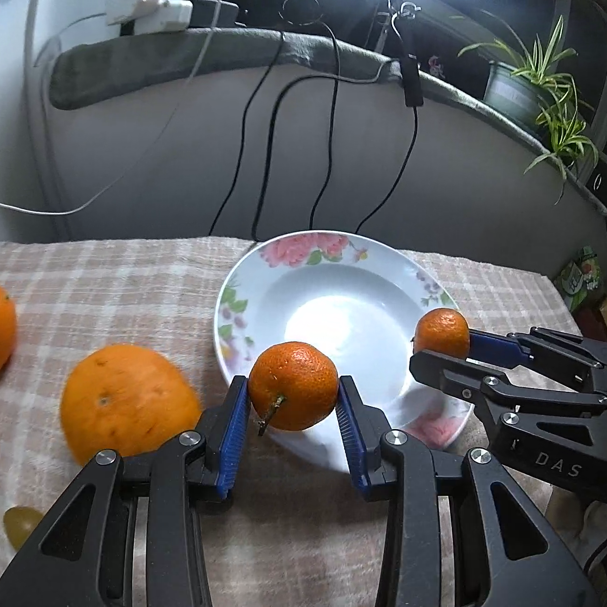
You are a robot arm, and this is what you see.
Of the stemmed mandarin and the flowered plate, the one in front from the camera's view is the stemmed mandarin.
Side to side, the width of the stemmed mandarin is about 1.4 inches.
From the lens, the large orange is about 3.9 inches away.
The Euclidean distance from the stemmed mandarin near (293, 390) to the large orange near (126, 402) measures 2.7 inches.
